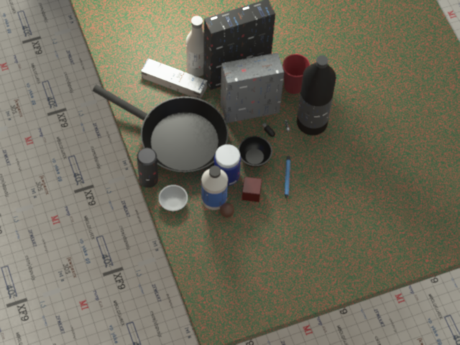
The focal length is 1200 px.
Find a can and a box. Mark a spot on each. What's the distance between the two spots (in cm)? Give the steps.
Can: pixel (147, 167), depth ≈ 315.2 cm
Box: pixel (251, 88), depth ≈ 322.7 cm
Gap in the image plane ≈ 35.0 cm
Depth gap = 322.7 - 315.2 = 7.5 cm
Total distance = √(gap in the image plane² + depth gap²) = √(35.0² + 7.5²) = 35.8 cm
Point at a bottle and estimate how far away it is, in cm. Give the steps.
Position in the image: (214, 188)
Edge pixels: (201, 187), (226, 187)
Apparent size = 226 - 201 = 25 px
Real size ≈ 6.6 cm
Depth = focal length · real size / apparent size = 1200 · 6.6 / 25 = 316.8 cm
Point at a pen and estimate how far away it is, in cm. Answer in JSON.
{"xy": [287, 177], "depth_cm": 326.9}
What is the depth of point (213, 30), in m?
3.170
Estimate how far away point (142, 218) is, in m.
4.255
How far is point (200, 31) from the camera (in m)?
3.270
